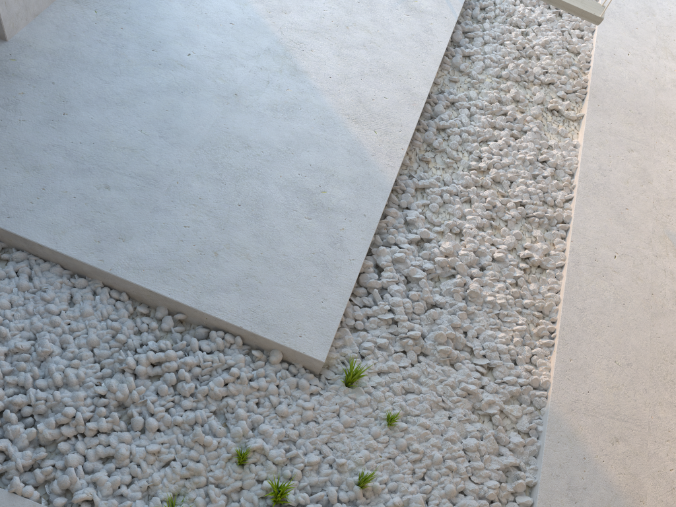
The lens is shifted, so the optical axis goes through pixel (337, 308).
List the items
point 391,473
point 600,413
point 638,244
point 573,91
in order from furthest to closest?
point 573,91 > point 638,244 > point 600,413 > point 391,473

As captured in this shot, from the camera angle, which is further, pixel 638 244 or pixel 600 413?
pixel 638 244

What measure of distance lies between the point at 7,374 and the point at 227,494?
0.75 metres

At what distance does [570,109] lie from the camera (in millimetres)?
3200

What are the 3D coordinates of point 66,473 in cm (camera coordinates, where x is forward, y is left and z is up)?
(164, 76, -46)

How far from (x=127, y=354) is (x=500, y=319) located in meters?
1.42

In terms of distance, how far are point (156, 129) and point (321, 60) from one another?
2.95 ft

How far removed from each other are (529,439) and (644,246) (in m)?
1.23

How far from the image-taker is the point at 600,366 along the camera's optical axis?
229cm

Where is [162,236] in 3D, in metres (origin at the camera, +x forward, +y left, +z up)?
(2.04, 0.62, 0.25)

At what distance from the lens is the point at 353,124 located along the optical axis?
256 centimetres

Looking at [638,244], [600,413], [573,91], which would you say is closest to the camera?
[600,413]

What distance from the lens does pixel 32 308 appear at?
1.88m

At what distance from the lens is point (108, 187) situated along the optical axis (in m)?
2.09

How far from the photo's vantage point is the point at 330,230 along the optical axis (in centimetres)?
223

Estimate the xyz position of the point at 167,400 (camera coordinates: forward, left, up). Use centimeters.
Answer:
(183, 54, -29)

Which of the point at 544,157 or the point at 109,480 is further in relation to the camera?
the point at 544,157

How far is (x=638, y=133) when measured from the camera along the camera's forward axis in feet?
10.3

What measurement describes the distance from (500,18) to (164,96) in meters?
2.16

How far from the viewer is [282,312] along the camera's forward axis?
6.56 ft

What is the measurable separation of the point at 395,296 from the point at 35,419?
1273mm

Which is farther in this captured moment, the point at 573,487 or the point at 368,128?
the point at 368,128

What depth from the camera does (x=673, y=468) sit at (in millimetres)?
2130
